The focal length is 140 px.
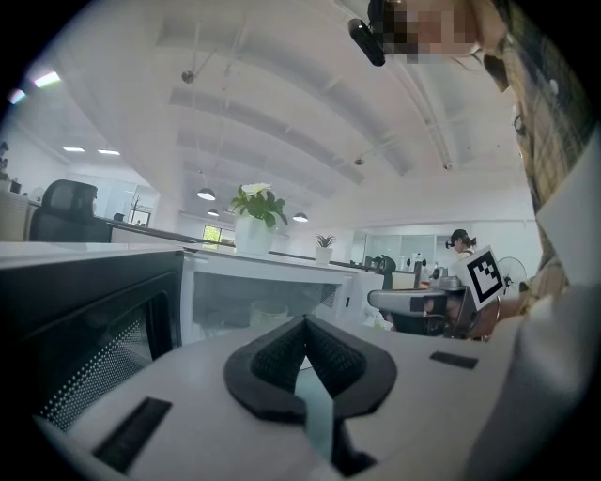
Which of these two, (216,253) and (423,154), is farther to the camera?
(423,154)

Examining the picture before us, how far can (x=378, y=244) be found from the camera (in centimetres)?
481.9

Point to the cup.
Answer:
(269,313)

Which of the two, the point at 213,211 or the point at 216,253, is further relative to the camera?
the point at 213,211

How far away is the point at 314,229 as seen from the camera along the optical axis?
17.997ft

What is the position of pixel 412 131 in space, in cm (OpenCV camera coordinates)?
(200.4, -201.4, 179.9)

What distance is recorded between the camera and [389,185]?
10.815ft

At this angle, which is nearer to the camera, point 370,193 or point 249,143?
point 249,143

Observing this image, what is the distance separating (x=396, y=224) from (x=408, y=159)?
5.090ft

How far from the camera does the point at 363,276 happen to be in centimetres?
31.0

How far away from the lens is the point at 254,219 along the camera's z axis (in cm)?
24.9

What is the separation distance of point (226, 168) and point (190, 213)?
2792 mm

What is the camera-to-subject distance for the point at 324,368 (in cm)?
7.3

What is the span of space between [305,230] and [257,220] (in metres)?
5.575

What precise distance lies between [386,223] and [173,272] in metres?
4.000

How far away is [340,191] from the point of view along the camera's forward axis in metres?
4.688

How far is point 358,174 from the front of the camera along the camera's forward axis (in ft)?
11.943

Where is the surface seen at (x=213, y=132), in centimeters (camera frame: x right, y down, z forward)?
(-215.1, -263.0, 256.8)
